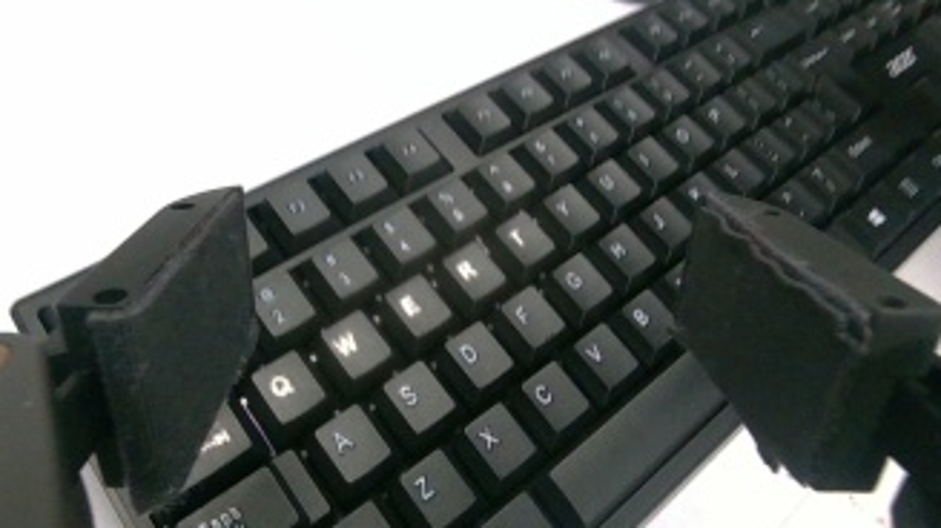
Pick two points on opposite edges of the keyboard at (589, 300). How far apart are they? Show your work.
Actual size ≈ 12.6 cm
Endpoints: (408, 118), (724, 435)
Size in the image = √((724 - 408)² + (435 - 118)²) = 448 px
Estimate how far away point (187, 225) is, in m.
0.09
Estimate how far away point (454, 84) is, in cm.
22.8
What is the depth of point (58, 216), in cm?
17.5
